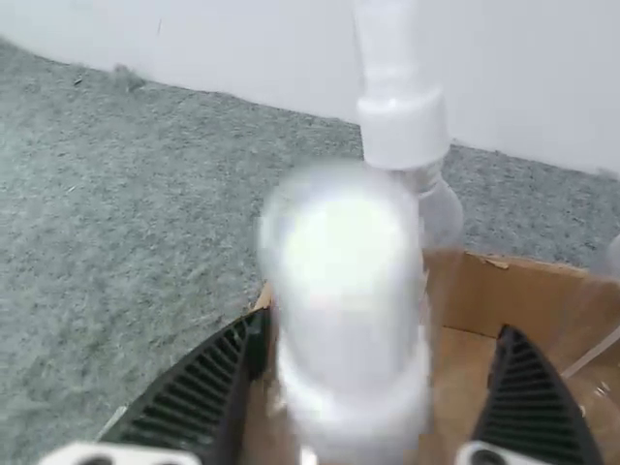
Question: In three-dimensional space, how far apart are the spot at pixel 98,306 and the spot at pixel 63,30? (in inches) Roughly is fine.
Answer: 14 inches

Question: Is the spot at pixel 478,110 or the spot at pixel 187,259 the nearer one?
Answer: The spot at pixel 187,259

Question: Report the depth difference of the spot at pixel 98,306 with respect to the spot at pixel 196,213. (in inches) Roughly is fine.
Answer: -2 inches

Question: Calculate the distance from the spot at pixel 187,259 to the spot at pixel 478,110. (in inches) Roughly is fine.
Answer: 9 inches

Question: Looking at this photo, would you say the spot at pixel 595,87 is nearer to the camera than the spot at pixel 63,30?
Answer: Yep

